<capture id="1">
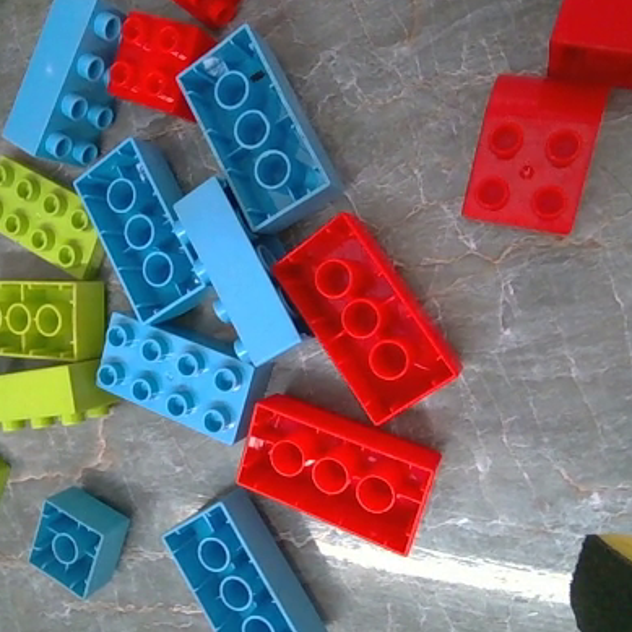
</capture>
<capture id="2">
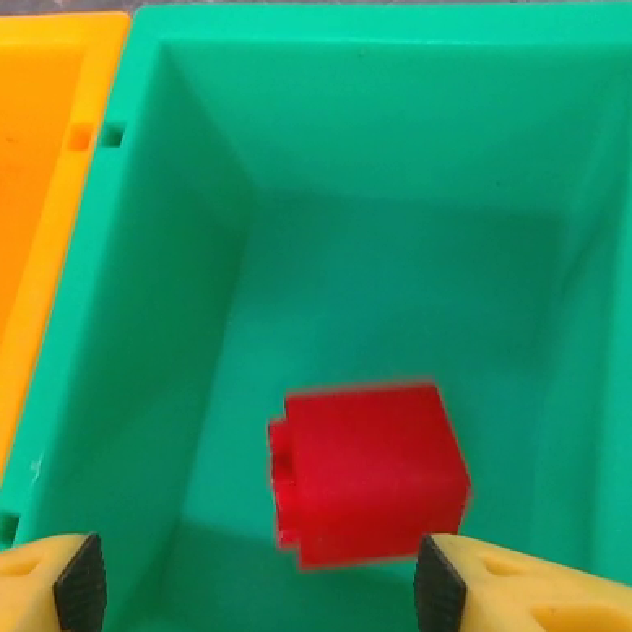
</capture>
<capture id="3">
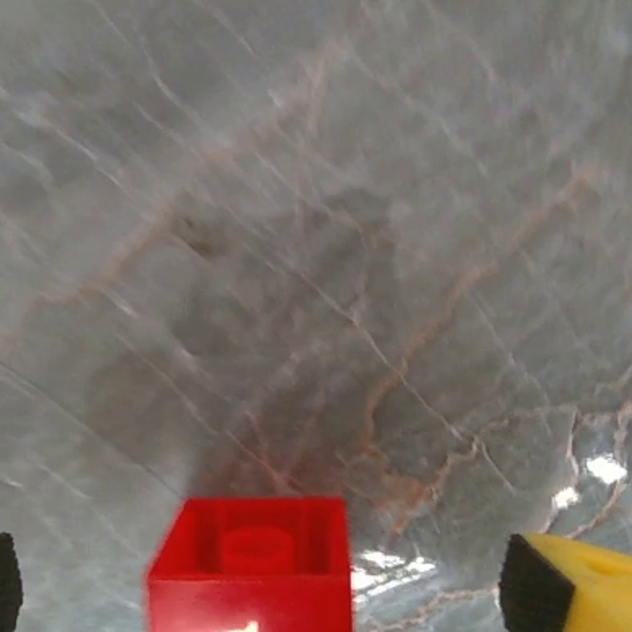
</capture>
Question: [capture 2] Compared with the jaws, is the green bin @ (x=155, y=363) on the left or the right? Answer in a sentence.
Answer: Relative to the end effector, the green bin @ (x=155, y=363) falls on the left.

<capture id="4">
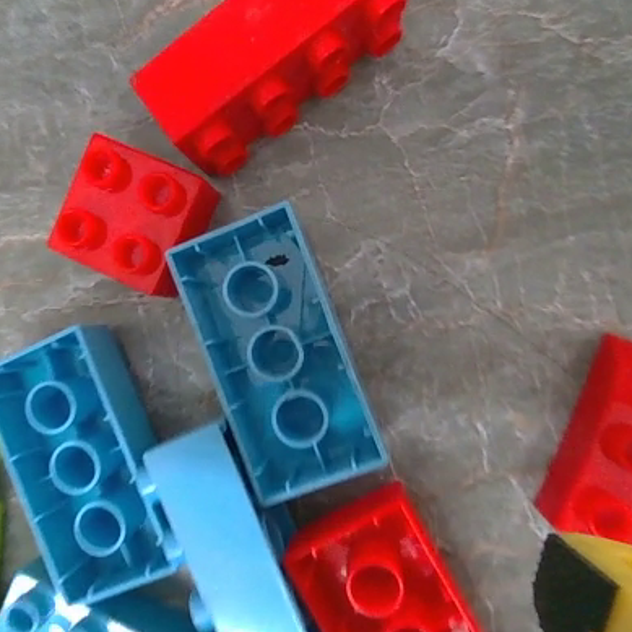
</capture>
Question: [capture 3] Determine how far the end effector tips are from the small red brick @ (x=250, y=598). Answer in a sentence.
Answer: The gap between the jaw tips and the small red brick @ (x=250, y=598) is about 0.2 inches.

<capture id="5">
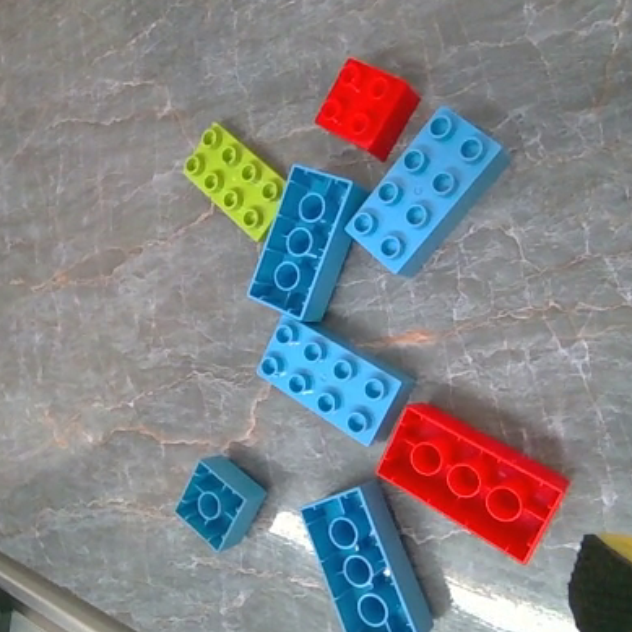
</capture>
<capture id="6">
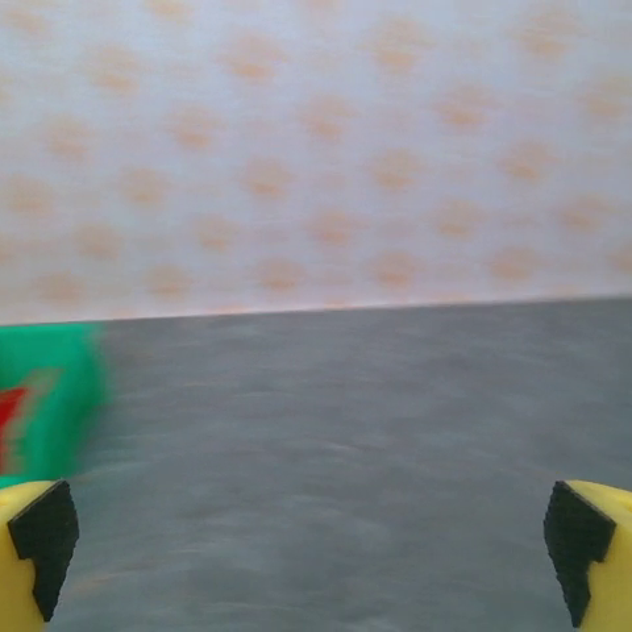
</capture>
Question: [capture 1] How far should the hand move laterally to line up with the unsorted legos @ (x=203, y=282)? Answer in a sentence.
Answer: The TCP must translate sideways to align with the unsorted legos @ (x=203, y=282), by 0.7 inches to the left.

